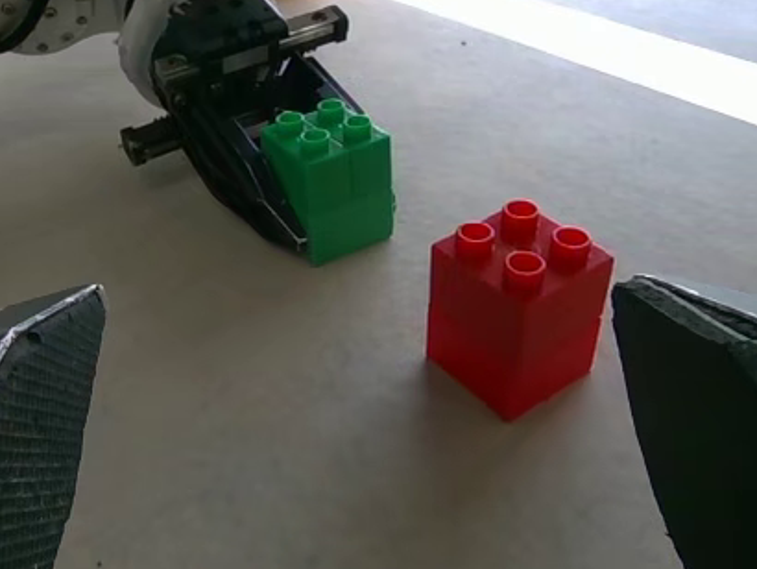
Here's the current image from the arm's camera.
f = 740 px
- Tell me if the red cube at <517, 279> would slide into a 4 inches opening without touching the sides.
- yes
